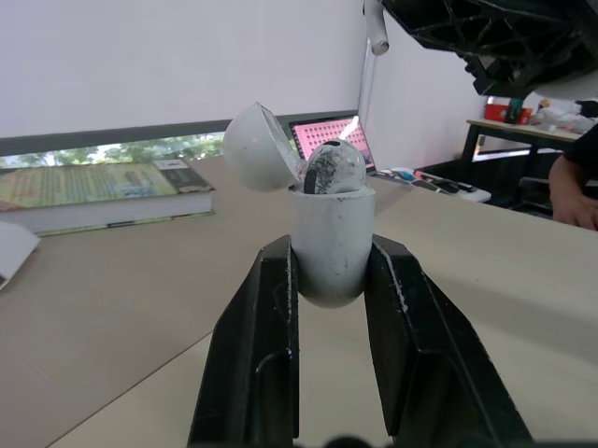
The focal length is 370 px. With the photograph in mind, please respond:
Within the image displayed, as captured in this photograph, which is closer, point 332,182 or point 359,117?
point 332,182

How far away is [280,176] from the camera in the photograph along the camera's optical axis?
0.085 metres

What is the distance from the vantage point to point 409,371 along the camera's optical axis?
0.201 ft

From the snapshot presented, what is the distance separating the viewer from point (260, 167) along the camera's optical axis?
84 millimetres

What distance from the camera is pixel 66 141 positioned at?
66.0 cm

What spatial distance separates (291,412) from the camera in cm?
6.3

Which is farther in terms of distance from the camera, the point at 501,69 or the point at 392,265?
the point at 501,69

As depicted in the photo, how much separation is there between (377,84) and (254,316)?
3.834ft

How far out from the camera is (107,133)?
2.338ft

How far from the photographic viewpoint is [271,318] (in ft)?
0.210

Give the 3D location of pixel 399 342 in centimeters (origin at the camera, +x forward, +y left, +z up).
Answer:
(6.4, -1.7, -2.0)

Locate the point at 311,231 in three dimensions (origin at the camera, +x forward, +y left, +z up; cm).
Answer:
(8.1, -0.2, -0.1)

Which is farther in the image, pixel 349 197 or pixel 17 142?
pixel 17 142

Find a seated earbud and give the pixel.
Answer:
[326, 167]

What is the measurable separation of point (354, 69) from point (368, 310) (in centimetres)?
112.9

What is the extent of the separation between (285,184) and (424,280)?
38mm

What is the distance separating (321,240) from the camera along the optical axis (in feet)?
0.260

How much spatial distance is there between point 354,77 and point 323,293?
3.710 feet
